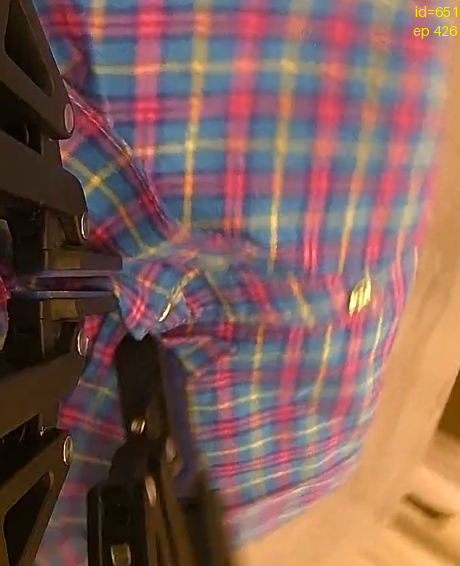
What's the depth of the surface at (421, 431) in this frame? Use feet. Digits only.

2.3

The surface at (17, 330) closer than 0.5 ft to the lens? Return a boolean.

true

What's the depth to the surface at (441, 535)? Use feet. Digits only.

5.8

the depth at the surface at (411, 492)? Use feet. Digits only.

6.2

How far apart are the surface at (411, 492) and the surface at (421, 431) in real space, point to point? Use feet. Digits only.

4.7

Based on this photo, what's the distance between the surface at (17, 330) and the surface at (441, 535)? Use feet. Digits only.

7.3

